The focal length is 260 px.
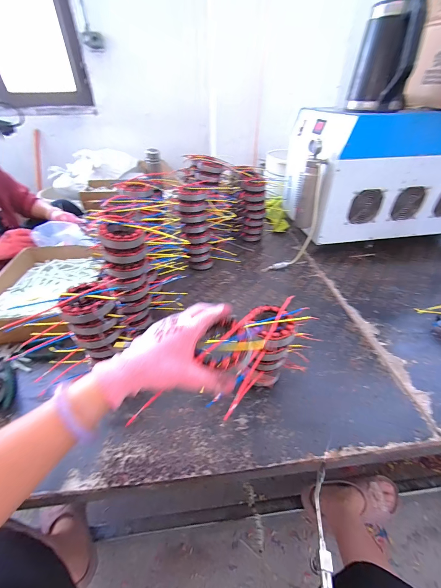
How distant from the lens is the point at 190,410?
1.584ft

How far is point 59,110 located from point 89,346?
1769mm

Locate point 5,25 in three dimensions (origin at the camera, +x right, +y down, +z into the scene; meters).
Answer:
(-0.978, -1.225, 1.170)

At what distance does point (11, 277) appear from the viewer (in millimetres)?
678

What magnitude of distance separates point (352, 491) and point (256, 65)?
1.734 metres

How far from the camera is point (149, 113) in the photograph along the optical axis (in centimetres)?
173.3

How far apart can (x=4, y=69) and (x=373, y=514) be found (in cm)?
219.6

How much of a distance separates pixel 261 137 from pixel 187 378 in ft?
4.879

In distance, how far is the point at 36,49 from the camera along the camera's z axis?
4.325 feet

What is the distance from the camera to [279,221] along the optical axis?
1060mm

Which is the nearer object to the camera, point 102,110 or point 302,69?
point 302,69

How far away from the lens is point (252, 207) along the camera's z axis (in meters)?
0.923

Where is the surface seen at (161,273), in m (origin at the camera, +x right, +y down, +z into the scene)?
(-0.167, -0.058, 0.720)

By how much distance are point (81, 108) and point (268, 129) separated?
1188 millimetres

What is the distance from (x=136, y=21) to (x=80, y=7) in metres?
0.277

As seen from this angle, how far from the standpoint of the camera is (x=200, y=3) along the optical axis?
1.381 metres

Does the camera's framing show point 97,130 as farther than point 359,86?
Yes

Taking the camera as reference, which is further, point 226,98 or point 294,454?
point 226,98

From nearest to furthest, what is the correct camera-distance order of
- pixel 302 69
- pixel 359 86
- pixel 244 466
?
pixel 244 466 → pixel 359 86 → pixel 302 69

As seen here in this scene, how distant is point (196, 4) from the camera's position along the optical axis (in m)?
1.394

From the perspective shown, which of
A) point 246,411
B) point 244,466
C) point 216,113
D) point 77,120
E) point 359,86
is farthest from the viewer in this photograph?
point 77,120

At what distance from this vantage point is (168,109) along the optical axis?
1.732 m

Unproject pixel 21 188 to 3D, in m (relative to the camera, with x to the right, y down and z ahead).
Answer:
(-0.791, -0.418, 1.019)
